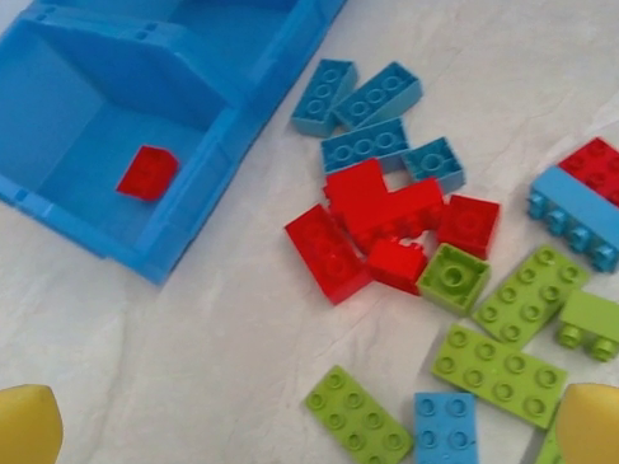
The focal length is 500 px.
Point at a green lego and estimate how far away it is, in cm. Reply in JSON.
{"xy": [365, 421], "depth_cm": 28.2}
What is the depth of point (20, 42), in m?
0.44
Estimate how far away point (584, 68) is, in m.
0.36
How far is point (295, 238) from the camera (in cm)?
34.4
